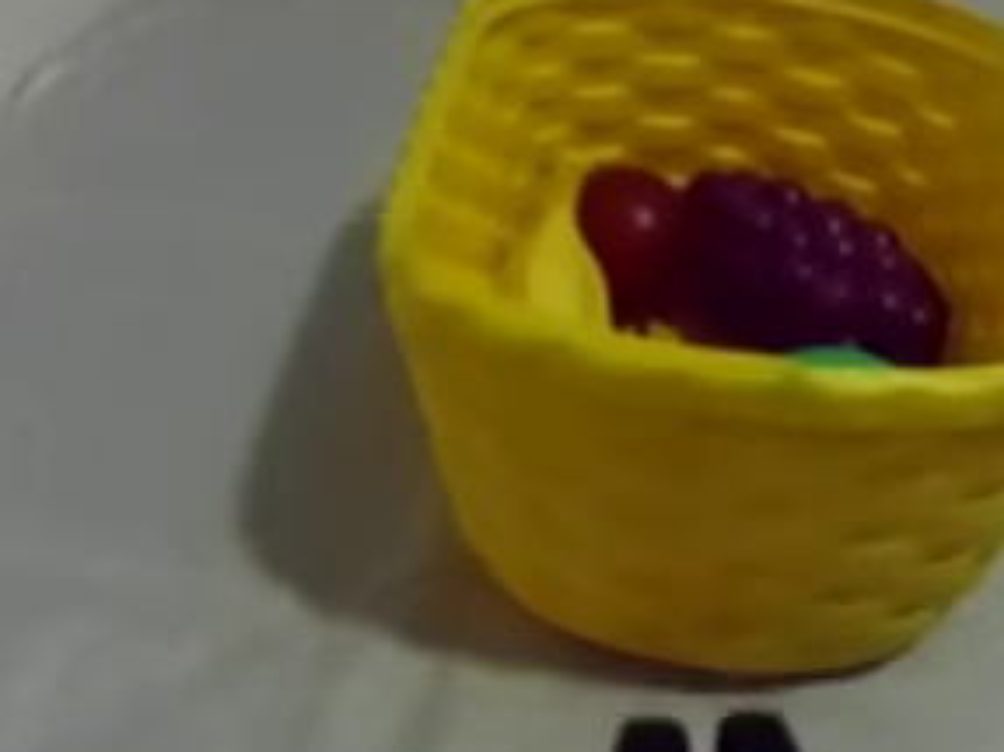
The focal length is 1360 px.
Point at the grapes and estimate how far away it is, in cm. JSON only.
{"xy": [809, 264], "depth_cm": 42.9}
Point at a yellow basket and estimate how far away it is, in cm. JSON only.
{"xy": [757, 508], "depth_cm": 30.7}
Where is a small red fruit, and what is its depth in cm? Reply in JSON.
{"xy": [627, 225], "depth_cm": 45.2}
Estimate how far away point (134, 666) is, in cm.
35.3
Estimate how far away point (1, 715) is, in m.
0.337
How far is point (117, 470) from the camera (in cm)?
41.3
